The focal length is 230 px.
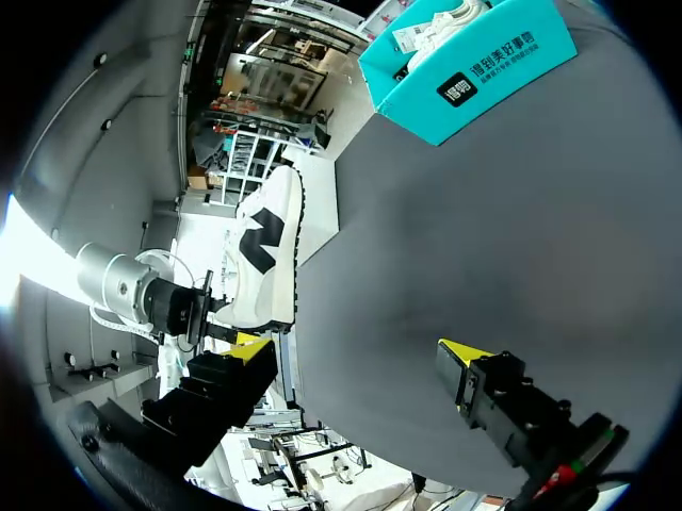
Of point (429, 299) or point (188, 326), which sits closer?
point (188, 326)

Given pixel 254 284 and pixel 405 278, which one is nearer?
pixel 254 284

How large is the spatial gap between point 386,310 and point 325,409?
20.19 inches

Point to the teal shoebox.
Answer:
(470,65)

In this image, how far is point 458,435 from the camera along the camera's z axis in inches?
10.65

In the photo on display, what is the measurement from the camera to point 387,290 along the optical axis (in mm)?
484

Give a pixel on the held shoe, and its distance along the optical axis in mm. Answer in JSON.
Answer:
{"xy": [264, 257], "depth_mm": 292}

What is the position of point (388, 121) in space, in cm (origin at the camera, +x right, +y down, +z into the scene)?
(8.7, -39.1, 53.2)

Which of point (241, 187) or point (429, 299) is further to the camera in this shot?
point (241, 187)

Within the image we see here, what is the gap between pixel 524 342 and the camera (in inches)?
8.91

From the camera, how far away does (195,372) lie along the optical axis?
2.41 inches

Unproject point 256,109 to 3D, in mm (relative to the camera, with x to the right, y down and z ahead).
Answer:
(-1526, -2320, 2558)

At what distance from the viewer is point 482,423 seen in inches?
2.16

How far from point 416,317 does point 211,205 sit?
533.2 cm

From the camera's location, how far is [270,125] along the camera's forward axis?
9.162 feet

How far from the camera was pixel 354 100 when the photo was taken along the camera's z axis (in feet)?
8.186

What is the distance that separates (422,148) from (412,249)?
0.222 m

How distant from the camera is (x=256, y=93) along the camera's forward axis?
12.364ft

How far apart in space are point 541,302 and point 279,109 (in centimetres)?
394.6
